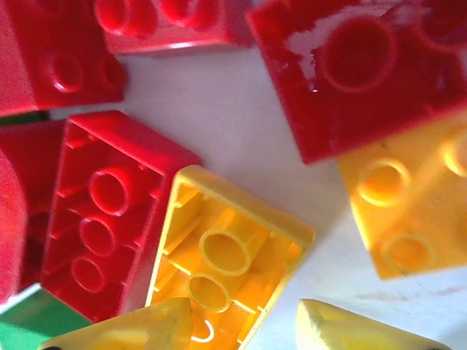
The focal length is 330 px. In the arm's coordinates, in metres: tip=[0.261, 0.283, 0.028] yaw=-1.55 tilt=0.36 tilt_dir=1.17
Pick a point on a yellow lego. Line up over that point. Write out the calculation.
Yellow lego: at (230, 249)
Going straight down, the gripper lands at: (245, 314)
Gap right in the picture ≈ -0.002 m
Gap up in the picture ≈ 0.024 m
Picture right, in the arm's axes = (cos(yaw), sin(yaw)) = (cos(-1.55), sin(-1.55)) = (0.021, -1.000)
Picture up, in the arm's axes = (-sin(yaw), cos(yaw)) = (1.000, 0.021)
Move = gap right × picture right + gap up × picture up = -0.002 × (0.021, -1.000) + 0.024 × (1.000, 0.021) = (0.024, 0.003) m
Target = tip + move = (0.261, 0.283) + (0.024, 0.003) = (0.285, 0.286) m
Length of the move = √(0.024² + 0.003²) = 0.024 m
Already lined up (within 0.02 m)? 0.024 ≥ 0.02, so no
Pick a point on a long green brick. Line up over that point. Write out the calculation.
Long green brick: at (40, 318)
Going straight down, the gripper lands at: (245, 314)
Gap right in the picture ≈ -0.071 m
Gap up in the picture ≈ -0.013 m
Picture right, in the arm's axes = (cos(yaw), sin(yaw)) = (cos(-1.55), sin(-1.55)) = (0.021, -1.000)
Picture up, in the arm's axes = (-sin(yaw), cos(yaw)) = (1.000, 0.021)
Move = gap right × picture right + gap up × picture up = -0.071 × (0.021, -1.000) + (-0.013) × (1.000, 0.021) = (-0.014, 0.071) m
Target = tip + move = (0.261, 0.283) + (-0.014, 0.071) = (0.247, 0.354) m
Length of the move = √((-0.014)² + 0.071²) = 0.072 m
Already lined up (within 0.02 m)? 0.072 ≥ 0.02, so no
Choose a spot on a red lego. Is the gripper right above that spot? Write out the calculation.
Red lego: at (119, 167)
Going straight down, the gripper lands at: (245, 314)
Gap right in the picture ≈ -0.034 m
Gap up in the picture ≈ 0.043 m
Picture right, in the arm's axes = (cos(yaw), sin(yaw)) = (cos(-1.55), sin(-1.55)) = (0.021, -1.000)
Picture up, in the arm's axes = (-sin(yaw), cos(yaw)) = (1.000, 0.021)
Move = gap right × picture right + gap up × picture up = -0.034 × (0.021, -1.000) + 0.043 × (1.000, 0.021) = (0.042, 0.035) m
Target = tip + move = (0.261, 0.283) + (0.042, 0.035) = (0.303, 0.318) m
Length of the move = √(0.042² + 0.035²) = 0.055 m
Lined up (within 0.02 m)? 0.055 ≥ 0.02, so no
